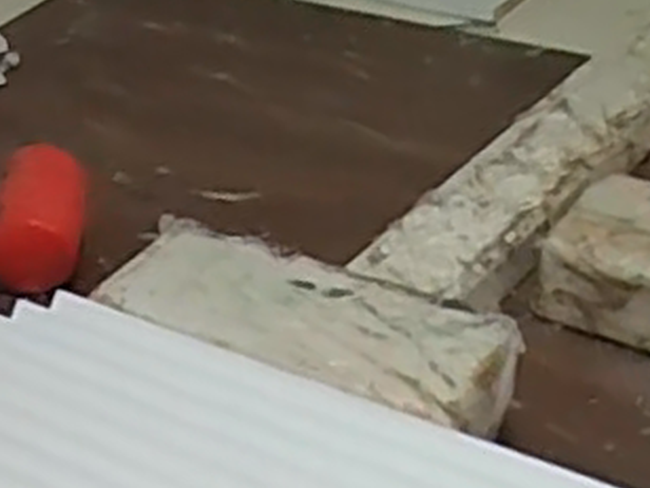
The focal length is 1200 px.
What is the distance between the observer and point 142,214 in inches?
35.59

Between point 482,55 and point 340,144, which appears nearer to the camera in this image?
point 340,144

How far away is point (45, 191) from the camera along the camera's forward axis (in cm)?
81.6

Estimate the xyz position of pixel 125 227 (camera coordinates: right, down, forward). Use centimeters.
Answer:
(-14.7, -1.3, 87.8)

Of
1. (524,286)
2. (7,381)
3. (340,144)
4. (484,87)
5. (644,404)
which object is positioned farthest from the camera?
(484,87)

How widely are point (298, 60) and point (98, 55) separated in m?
0.196

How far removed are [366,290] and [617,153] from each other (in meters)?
0.338

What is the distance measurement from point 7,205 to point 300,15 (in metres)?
0.498

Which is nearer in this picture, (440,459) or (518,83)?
(440,459)

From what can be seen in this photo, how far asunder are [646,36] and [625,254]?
36.0cm

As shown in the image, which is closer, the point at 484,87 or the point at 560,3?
the point at 484,87

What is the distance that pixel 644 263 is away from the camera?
74.0 cm

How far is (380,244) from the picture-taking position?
79.6 centimetres

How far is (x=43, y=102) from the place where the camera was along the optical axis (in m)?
1.067

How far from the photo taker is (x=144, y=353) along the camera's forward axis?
0.599 metres

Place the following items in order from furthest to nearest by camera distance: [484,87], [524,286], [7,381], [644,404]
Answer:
1. [484,87]
2. [524,286]
3. [644,404]
4. [7,381]

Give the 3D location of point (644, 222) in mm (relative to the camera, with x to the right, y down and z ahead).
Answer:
(193, -13, 766)

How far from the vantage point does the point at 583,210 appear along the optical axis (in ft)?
2.630

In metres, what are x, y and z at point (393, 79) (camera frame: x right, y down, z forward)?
(0.058, -0.143, 1.060)

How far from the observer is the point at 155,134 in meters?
1.010

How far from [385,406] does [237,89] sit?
564 mm

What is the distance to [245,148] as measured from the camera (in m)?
0.979

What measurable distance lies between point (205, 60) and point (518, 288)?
427mm
